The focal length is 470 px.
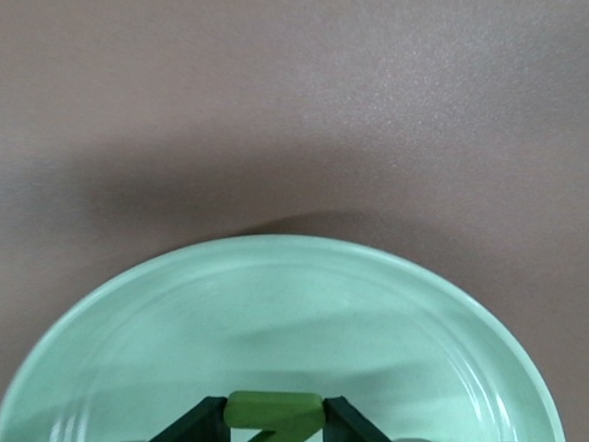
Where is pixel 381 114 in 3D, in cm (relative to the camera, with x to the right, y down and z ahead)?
(3.0, -3.6, 16.0)

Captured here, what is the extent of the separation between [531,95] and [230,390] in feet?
0.497

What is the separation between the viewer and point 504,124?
0.159 meters

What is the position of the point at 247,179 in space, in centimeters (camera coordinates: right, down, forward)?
(-1.7, -1.4, 16.5)

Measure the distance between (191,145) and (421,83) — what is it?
0.081m

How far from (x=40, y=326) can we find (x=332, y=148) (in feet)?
0.424

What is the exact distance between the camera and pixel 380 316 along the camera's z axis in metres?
0.166

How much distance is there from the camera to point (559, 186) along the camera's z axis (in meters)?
0.162

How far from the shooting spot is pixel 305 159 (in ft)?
0.536

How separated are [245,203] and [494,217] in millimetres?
89

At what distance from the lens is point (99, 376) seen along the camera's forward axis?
170mm

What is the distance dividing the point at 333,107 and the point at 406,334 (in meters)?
0.085

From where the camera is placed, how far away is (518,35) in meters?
0.154

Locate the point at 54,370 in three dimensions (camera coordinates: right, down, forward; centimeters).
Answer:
(-8.2, 5.1, 15.7)

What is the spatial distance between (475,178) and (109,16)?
0.136m

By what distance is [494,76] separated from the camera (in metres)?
0.156

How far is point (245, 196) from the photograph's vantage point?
6.56 inches

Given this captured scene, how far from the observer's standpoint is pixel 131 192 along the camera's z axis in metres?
0.168
